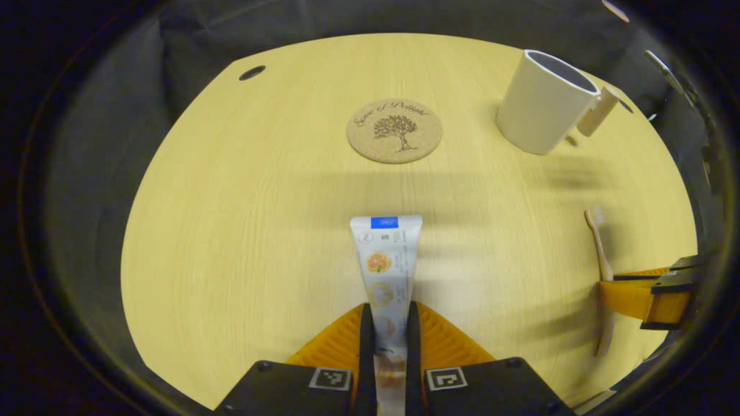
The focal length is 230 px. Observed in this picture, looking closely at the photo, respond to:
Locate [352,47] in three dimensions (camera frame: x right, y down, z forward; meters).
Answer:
(-0.039, -0.312, 0.298)

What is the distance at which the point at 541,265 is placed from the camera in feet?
0.468

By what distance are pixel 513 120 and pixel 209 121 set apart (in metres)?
0.399

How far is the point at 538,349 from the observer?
11.2 centimetres

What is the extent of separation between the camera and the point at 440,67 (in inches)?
9.89

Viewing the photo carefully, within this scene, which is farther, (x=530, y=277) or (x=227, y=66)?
(x=227, y=66)

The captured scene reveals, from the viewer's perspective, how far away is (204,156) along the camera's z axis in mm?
228

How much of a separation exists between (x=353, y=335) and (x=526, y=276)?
0.456ft

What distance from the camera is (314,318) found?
0.149m

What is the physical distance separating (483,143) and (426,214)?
104 mm

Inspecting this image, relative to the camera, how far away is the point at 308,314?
0.493 ft

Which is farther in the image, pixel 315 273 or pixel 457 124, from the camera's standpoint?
pixel 457 124

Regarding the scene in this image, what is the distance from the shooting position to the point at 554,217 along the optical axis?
0.515 ft

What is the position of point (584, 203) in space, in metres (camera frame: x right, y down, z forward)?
(0.219, -0.005, 0.156)

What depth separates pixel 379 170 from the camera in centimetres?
19.3

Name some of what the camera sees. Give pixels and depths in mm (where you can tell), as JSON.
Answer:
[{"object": "white toothpaste tube", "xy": [387, 261]}, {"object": "wooden desktop", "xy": [255, 233], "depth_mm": 181}, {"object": "toothbrush", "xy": [601, 247]}, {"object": "white cup", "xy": [544, 101], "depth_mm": 133}, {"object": "round cork coaster", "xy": [394, 130], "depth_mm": 206}]

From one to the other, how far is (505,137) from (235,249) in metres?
0.290
